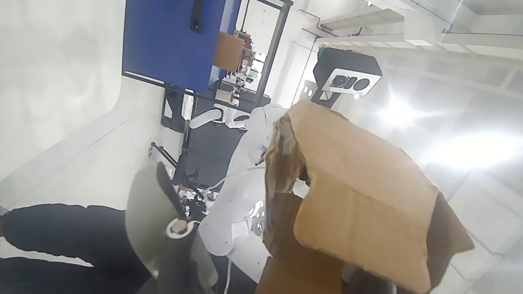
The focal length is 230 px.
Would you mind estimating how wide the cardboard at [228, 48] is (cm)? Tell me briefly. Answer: The breadth of the cardboard at [228, 48] is about 6.3 centimeters.
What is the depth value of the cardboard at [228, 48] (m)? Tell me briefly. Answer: The distance from the camera to the cardboard at [228, 48] is 0.576 meters.
